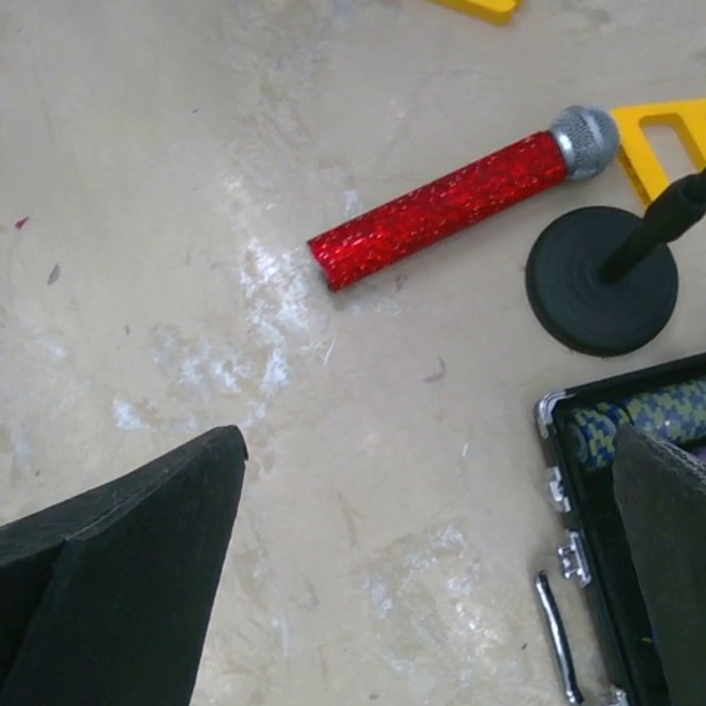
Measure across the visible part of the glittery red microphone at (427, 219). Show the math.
True size ≈ 22.4 cm
Endpoints: (324, 273), (616, 123)
Size in pixels = √((616 − 324)² + (273 − 123)²) = 328 px
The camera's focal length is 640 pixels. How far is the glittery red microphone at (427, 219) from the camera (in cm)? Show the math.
Depth = focal length × true size ÷ size in pixels = 640 × 22.4 ÷ 328 = 43.7 cm
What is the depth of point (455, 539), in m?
0.423
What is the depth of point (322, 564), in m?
0.414
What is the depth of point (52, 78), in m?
0.460
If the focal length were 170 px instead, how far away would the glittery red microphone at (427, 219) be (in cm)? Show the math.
Depth = focal length × true size ÷ size in pixels = 170 × 22.4 ÷ 328 = 11.6 cm
